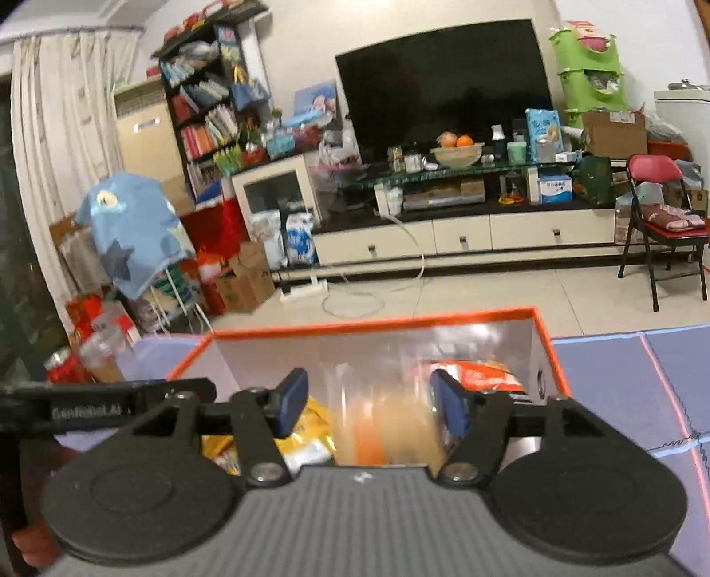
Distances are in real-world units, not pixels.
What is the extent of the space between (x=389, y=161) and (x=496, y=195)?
498mm

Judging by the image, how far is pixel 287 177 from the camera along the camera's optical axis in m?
1.601

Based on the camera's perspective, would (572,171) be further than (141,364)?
Yes

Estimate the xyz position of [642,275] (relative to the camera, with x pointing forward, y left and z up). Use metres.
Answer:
(1.030, -1.163, 0.079)

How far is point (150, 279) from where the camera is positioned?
116.0 centimetres

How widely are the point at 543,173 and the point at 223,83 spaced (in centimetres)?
191.1

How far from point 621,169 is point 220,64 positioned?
2.269 meters

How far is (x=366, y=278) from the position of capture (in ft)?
5.223

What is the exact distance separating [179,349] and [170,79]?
223.7 centimetres

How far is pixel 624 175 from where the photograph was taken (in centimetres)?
96.7

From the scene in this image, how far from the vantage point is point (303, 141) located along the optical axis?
5.159 ft

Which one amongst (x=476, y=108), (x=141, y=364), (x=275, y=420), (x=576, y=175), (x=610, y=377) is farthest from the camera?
(x=476, y=108)

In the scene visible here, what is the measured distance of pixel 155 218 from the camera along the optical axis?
4.187ft

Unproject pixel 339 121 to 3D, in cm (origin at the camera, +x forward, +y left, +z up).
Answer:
(180.1, 16.3, 104.0)

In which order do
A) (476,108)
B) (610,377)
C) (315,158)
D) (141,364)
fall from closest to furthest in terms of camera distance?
(610,377)
(141,364)
(476,108)
(315,158)

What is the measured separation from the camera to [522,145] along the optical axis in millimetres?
1173

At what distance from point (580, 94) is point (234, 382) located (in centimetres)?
177.6

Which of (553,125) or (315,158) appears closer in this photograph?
(553,125)

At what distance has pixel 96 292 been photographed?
1.337 metres

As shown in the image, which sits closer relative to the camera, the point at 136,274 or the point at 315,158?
the point at 136,274

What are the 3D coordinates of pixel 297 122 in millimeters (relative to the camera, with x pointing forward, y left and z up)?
(1743, 410, 1016)

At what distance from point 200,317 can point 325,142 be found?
1.119 m

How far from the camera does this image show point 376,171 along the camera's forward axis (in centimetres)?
149.2
